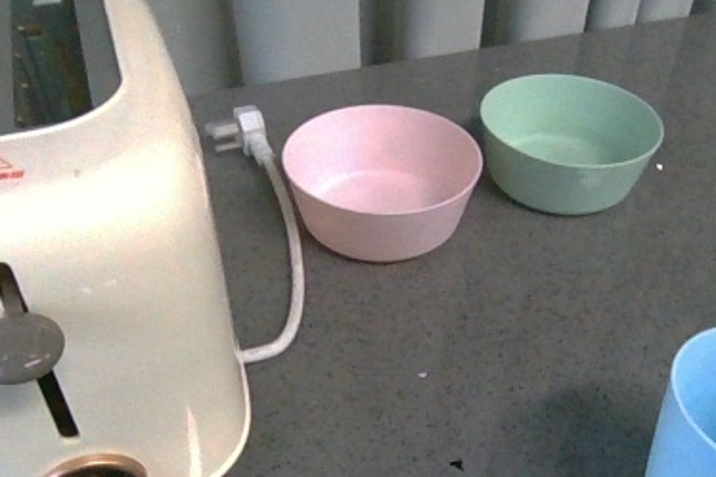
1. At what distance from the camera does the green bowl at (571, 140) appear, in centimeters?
About 53.8 cm
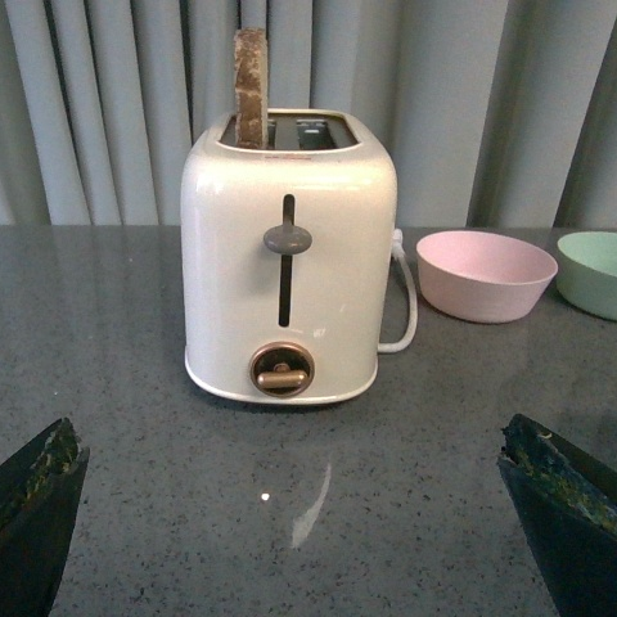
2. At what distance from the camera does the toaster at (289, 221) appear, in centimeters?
About 26.7 cm
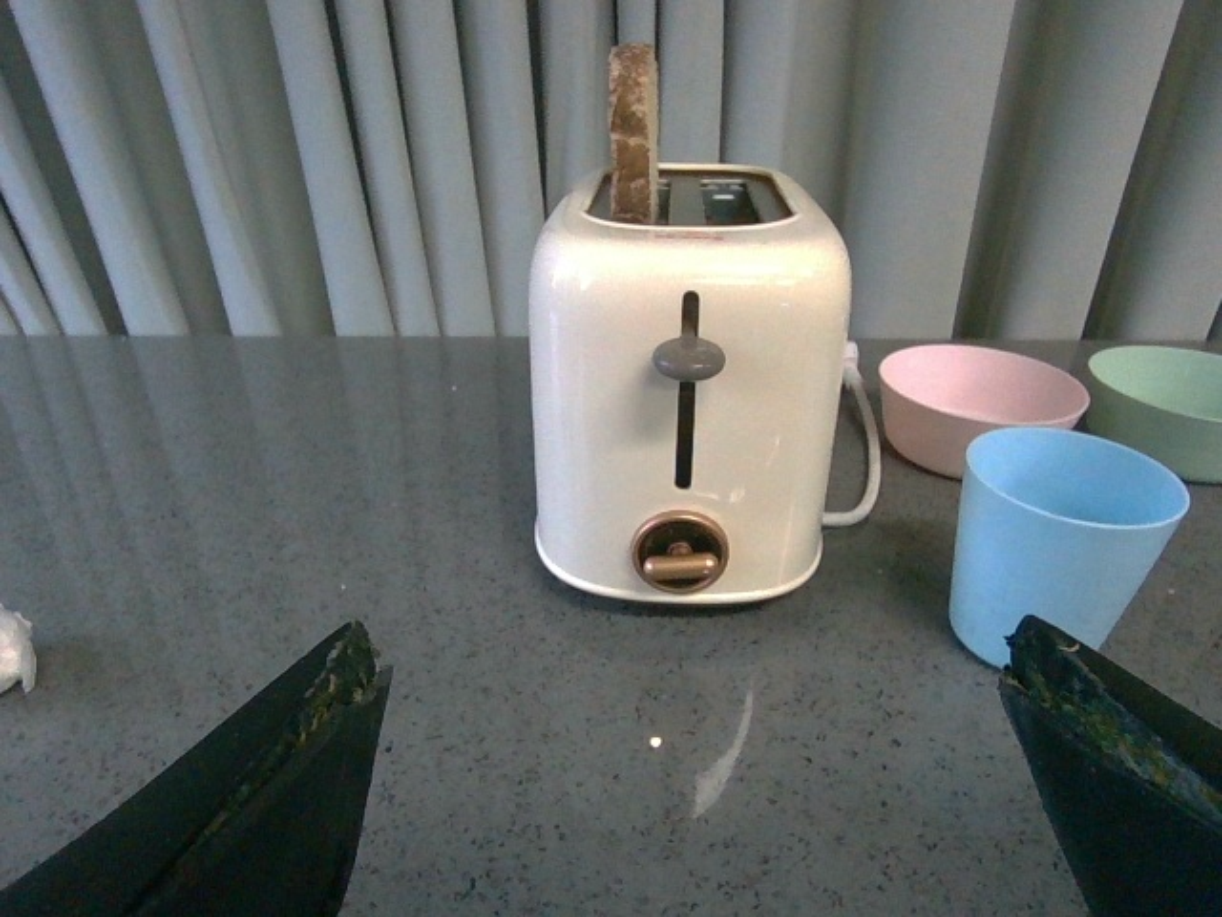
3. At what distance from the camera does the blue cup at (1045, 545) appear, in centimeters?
About 26.7 cm
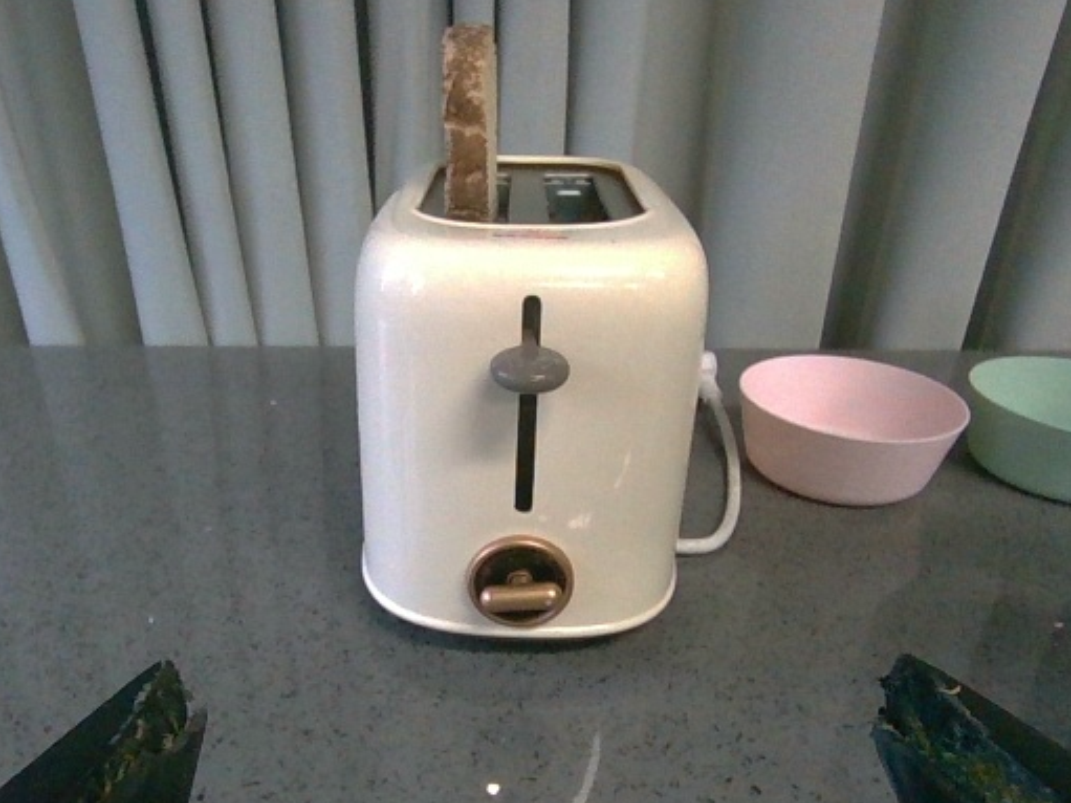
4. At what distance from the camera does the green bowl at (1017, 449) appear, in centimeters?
About 44.2 cm
